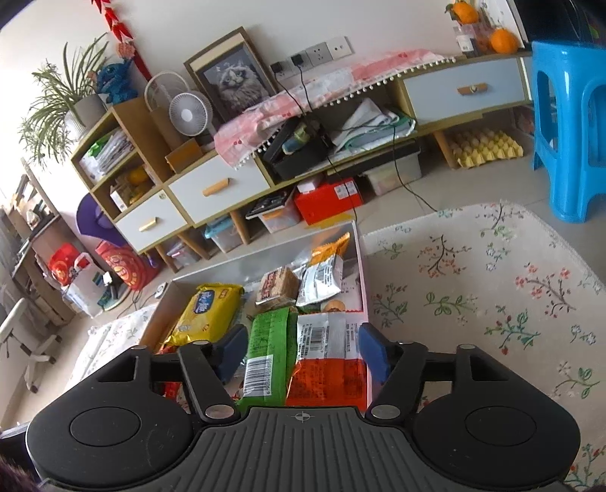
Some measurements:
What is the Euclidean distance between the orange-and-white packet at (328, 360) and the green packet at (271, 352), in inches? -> Around 1.7 inches, point to point.
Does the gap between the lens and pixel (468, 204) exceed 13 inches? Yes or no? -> Yes.
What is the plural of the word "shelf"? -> The plural of "shelf" is "shelves".
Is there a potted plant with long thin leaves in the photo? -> Yes, a plant with long thin leaves stands at the upper left.
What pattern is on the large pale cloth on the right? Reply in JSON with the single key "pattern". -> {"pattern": "floral sprigs"}
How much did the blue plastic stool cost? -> The photo can't tell me what the blue stool cost.
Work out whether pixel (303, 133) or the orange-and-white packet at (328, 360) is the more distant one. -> Pixel (303, 133) is the farther one.
